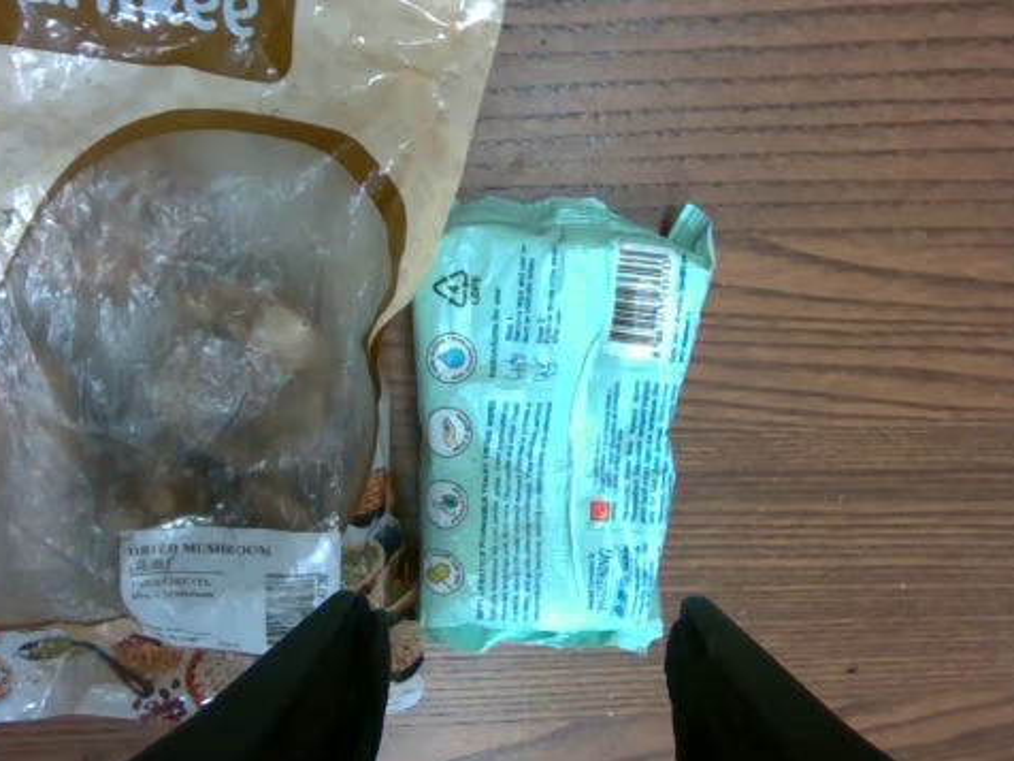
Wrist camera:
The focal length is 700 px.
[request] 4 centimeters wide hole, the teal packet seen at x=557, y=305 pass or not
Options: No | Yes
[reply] No
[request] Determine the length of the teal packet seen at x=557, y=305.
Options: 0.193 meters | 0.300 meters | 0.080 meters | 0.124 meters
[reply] 0.124 meters
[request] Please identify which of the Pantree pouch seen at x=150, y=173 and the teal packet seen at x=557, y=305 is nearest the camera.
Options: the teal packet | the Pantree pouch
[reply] the Pantree pouch
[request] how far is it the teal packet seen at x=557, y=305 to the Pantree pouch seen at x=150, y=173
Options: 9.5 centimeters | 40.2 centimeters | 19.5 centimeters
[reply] 9.5 centimeters
